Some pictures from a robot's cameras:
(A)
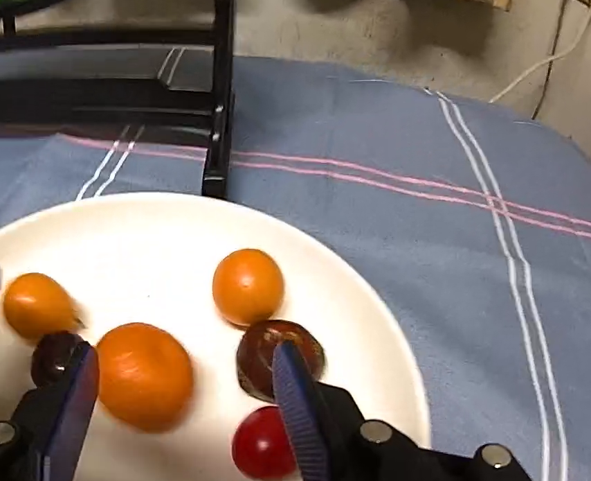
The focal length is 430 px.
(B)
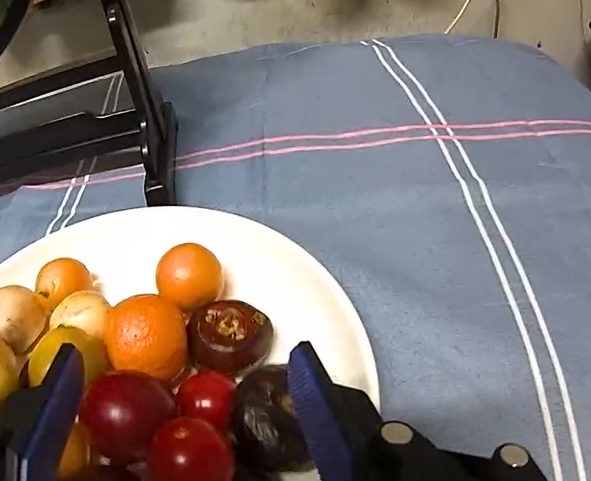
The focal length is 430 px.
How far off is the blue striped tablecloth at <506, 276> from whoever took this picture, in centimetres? 22.2
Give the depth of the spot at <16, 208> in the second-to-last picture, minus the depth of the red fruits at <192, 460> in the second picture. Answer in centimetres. 12.8
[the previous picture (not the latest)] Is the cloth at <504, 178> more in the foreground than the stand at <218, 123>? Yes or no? No
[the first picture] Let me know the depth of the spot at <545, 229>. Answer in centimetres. 30.7
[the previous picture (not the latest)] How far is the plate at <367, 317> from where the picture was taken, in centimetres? 21.0
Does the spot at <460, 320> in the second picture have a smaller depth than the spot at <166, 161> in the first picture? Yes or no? Yes
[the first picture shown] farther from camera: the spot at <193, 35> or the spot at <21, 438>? spot at <193, 35>
